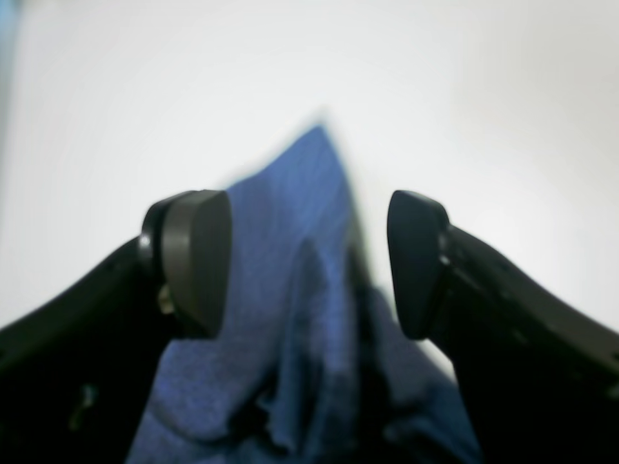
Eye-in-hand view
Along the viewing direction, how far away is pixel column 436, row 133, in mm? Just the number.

163

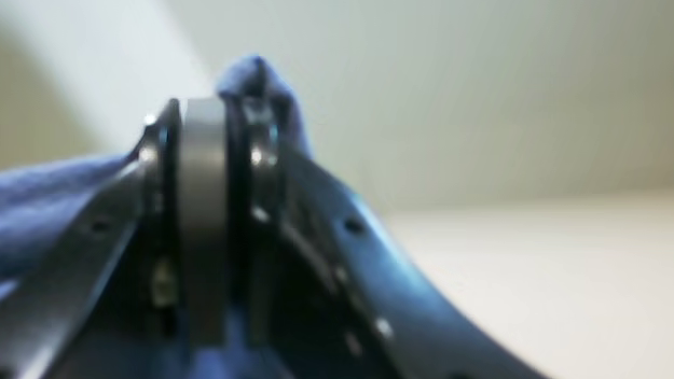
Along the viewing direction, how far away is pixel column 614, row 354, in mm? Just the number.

441

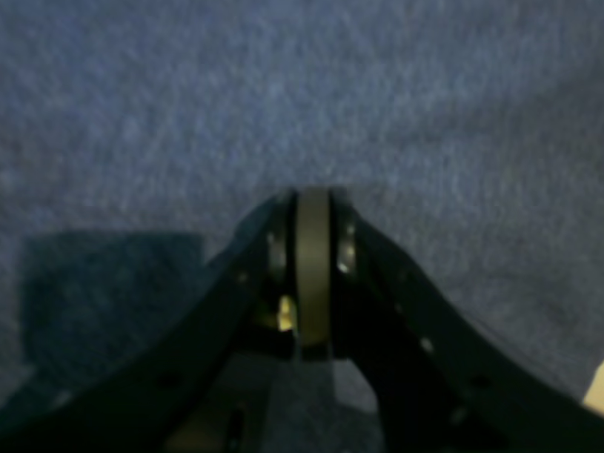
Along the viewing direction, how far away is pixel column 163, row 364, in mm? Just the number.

62

